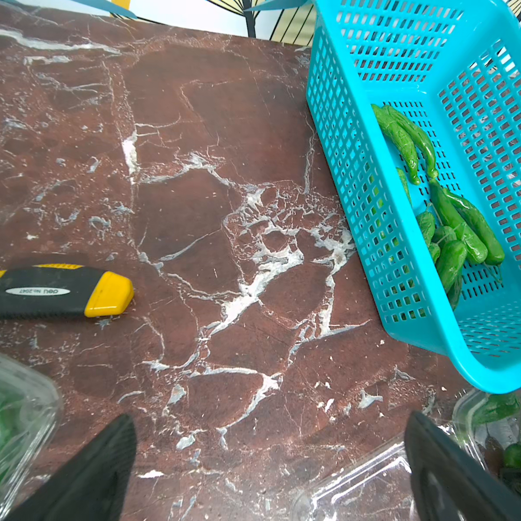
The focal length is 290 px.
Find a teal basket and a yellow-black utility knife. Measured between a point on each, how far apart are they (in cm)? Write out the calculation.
Teal basket: pixel (444, 60), depth ≈ 37.5 cm
Yellow-black utility knife: pixel (45, 290), depth ≈ 20.1 cm
Difference in the image plane ≈ 46.1 cm
Depth difference = 37.5 - 20.1 = 17.4 cm
Total distance = √(difference in the image plane² + depth difference²) = √(46.1² + 17.4²) = 49.3 cm
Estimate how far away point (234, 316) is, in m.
0.252
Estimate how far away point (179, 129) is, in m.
0.293
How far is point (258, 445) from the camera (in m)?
0.226
